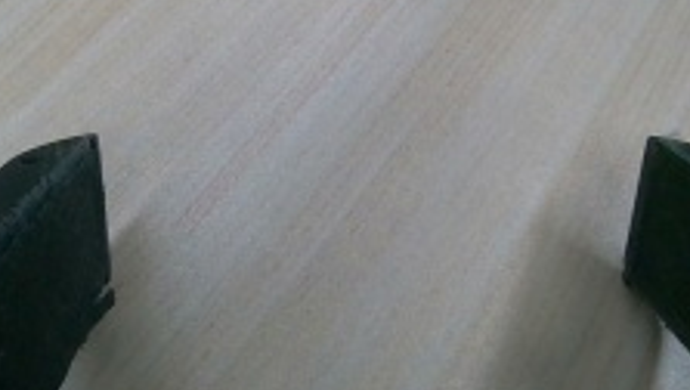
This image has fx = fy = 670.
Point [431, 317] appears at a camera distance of 10.4 cm.
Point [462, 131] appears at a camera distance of 11.7 cm.
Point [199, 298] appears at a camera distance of 10.3 cm.
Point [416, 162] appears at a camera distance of 11.4 cm.
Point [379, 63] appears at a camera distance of 12.1 cm.
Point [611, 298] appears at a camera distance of 10.7 cm.
